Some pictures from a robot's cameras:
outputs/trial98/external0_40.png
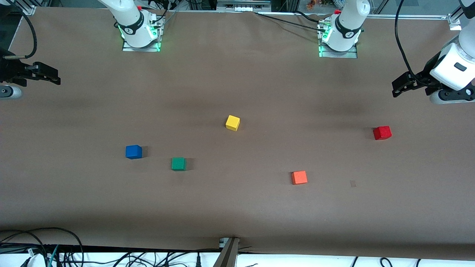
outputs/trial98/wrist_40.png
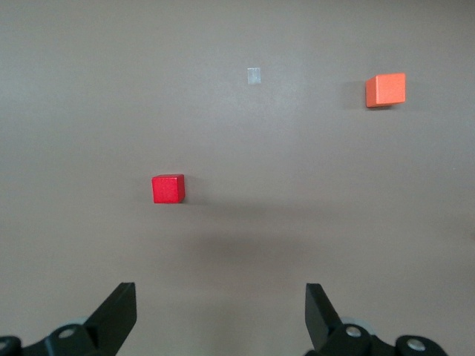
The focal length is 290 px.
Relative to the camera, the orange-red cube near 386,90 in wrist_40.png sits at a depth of 50.2 cm.
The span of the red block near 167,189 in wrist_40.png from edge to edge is 6.3 cm.
